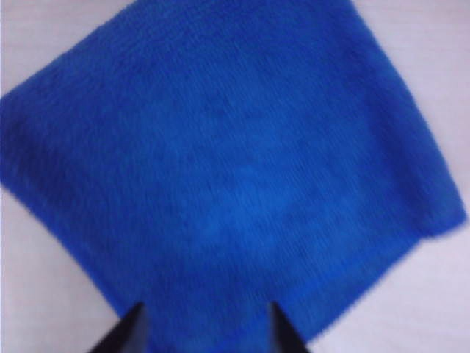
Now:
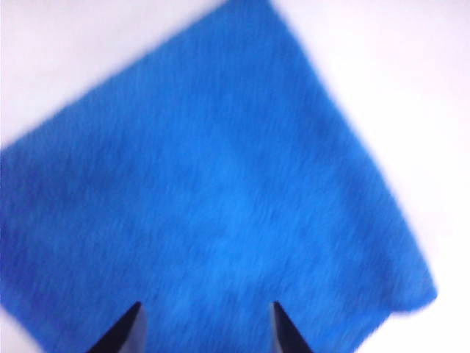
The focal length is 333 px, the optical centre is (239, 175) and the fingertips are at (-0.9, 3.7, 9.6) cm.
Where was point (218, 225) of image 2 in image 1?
[244, 154]
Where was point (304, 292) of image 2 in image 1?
[330, 221]
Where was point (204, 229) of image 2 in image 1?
[230, 158]
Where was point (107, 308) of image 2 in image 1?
[141, 231]
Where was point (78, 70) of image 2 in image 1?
out of view
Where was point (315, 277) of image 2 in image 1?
[341, 206]
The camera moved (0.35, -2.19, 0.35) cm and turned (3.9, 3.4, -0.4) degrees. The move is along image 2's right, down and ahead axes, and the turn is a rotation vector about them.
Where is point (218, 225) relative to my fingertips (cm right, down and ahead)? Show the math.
Same point in image 1: (244, 154)
Lens distortion: small
Without the rotation = (244, 154) rotated by (-3.9, -3.4, 0.4) degrees = (224, 177)
Shift in y = 177 - 225 = -48 px
Pixels from centre = 177 - 175 = 2 px
Depth = (focal length · move down - pixels from centre · move ahead) / shift = (333 · (-2.19) - 2 · 0.35) / (-48) = (-729.27 - 0.7) / (-48) = -729.97 / (-48) = 15.2 cm
Right of the camera = (x - centre x) · depth / focal length = (218 - 239) · 15.2 / 333 = -1.0 cm
Down from the camera = (y - centre y) · depth / focal length = (225 - 175) · 15.2 / 333 = 2.3 cm
From the fingertips = (right, down, depth) - fingertips = (-1.0, 2.3, 15.2) - (-0.9, 3.7, 9.6) = (-0.1, -1.4, 5.6) cm
Between the fingers? no
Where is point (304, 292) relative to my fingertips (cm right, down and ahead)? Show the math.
Same point in image 1: (330, 221)
Lens distortion: small
Without the rotation = (330, 221) rotated by (-3.9, -3.4, 0.4) degrees = (310, 244)
Shift in y = 244 - 292 = -48 px
Pixels from centre = 244 - 175 = 69 px
Depth = (focal length · move down - pixels from centre · move ahead) / shift = (333 · (-2.19) - 69 · 0.35) / (-48) = (-729.27 - 24.15) / (-48) = -753.42 / (-48) = 15.7 cm
Right of the camera = (x - centre x) · depth / focal length = (304 - 239) · 15.7 / 333 = 3.1 cm
Down from the camera = (y - centre y) · depth / focal length = (292 - 175) · 15.7 / 333 = 5.5 cm
From the fingertips = (right, down, depth) - fingertips = (3.1, 5.5, 15.7) - (-0.9, 3.7, 9.6) = (4.0, 1.8, 6.1) cm
Between the fingers? no
